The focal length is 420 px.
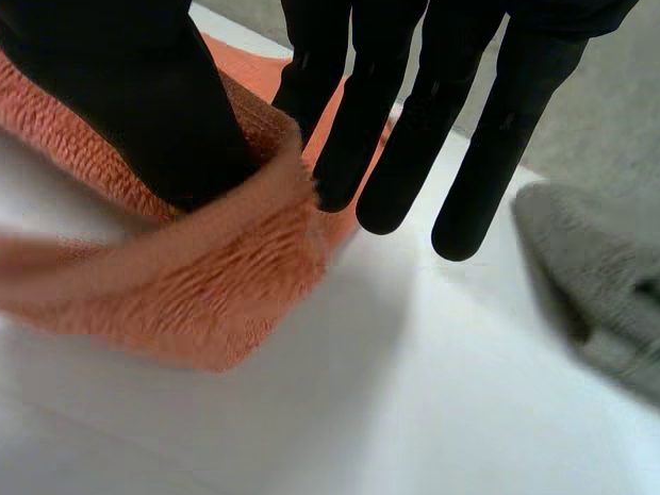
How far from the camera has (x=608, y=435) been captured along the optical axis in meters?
0.226

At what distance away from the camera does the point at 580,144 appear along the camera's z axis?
1.826 ft

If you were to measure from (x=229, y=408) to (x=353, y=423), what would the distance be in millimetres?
52

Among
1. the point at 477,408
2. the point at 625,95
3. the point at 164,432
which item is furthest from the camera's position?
the point at 625,95

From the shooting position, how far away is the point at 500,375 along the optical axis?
0.223 meters

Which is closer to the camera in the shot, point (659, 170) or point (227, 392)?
point (227, 392)

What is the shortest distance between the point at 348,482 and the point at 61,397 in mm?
103

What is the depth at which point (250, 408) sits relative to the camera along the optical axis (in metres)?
0.157

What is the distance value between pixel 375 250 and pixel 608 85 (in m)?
0.460

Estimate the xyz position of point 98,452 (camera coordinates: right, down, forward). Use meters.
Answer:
(-0.071, 0.063, 0.128)

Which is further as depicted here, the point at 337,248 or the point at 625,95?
the point at 625,95

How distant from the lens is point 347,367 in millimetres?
187

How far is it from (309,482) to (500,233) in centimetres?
24.9

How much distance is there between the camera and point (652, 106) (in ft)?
1.694

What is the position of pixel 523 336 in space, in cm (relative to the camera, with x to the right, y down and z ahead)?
(11.6, 5.4, 25.2)

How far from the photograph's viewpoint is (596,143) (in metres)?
0.552

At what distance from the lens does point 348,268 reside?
229mm
